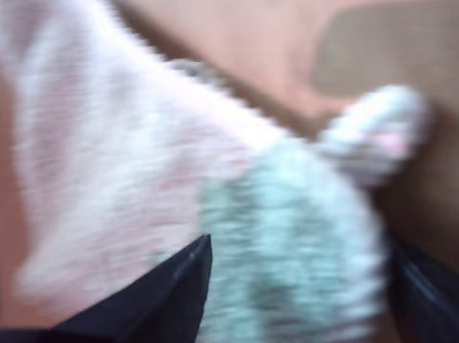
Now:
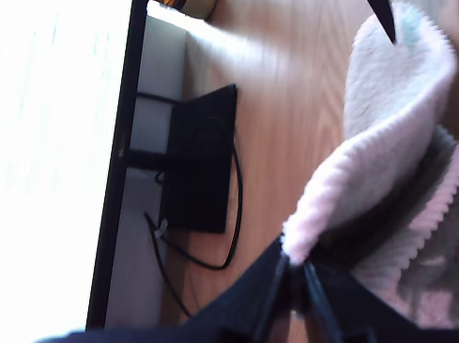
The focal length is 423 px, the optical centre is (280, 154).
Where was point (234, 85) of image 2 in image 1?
out of view
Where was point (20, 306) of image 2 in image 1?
out of view
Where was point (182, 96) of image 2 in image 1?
out of view
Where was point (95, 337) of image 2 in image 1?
on the gripper
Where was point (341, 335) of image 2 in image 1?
on the gripper
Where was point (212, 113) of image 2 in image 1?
out of view
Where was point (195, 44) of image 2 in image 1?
out of view
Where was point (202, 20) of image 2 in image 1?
out of view
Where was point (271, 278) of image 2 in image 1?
on the gripper
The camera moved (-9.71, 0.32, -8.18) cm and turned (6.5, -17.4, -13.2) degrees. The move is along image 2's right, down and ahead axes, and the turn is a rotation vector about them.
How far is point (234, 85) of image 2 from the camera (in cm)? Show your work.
In image 1: out of view, so can't triangulate
Depth ≈ 50.9 cm
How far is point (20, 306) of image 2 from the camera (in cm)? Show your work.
In image 1: out of view, so can't triangulate
Depth ≈ 39.5 cm
